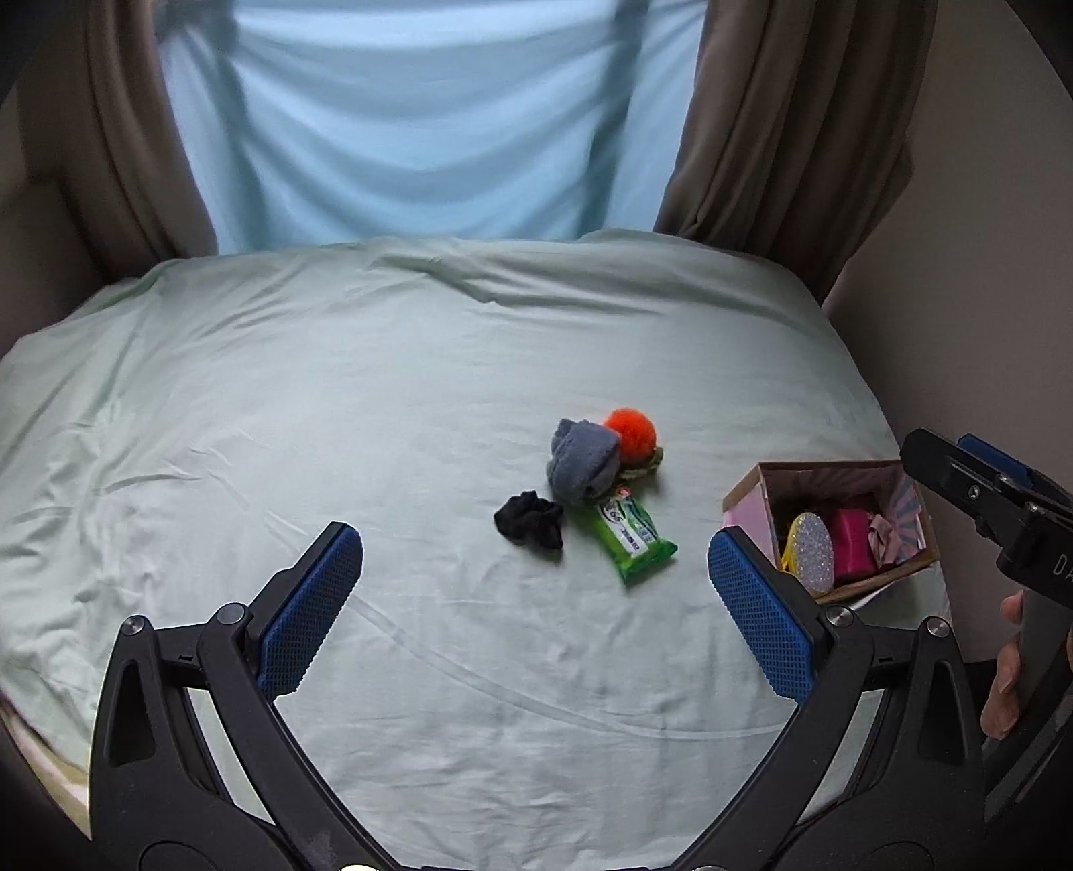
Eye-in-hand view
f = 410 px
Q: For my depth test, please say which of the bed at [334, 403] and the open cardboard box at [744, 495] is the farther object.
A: The bed.
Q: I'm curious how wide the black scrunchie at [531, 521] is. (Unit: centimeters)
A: Looks like 7.4 cm.
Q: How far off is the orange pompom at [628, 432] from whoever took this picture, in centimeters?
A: Depth: 48.1 cm.
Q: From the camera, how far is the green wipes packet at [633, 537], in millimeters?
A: Around 436 mm.
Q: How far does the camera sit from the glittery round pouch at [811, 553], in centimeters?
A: Roughly 38.7 cm from the viewpoint.
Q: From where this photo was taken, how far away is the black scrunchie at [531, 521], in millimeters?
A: Roughly 435 mm.
